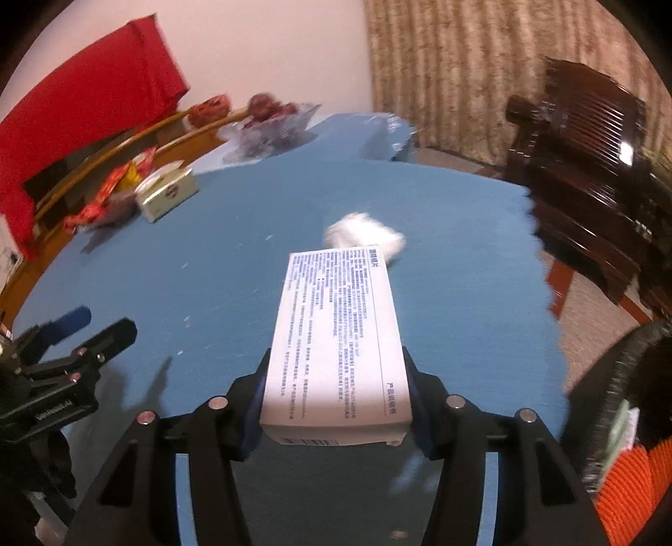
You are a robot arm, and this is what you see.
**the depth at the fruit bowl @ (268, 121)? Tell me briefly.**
44.0 centimetres, roughly.

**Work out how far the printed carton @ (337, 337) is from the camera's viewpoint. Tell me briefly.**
Somewhere near 10.7 centimetres.

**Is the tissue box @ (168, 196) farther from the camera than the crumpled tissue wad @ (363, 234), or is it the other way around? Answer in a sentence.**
The tissue box is more distant.

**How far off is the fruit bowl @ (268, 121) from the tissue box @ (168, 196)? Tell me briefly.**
About 25.1 centimetres, straight-line.

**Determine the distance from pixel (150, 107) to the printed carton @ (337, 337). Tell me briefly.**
134.4 centimetres or so.

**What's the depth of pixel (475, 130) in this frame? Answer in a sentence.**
Pixel (475, 130) sits about 150.6 centimetres away.

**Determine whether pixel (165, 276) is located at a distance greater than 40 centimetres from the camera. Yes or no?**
no

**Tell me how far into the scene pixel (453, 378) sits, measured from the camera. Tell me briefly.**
14.7 centimetres from the camera.

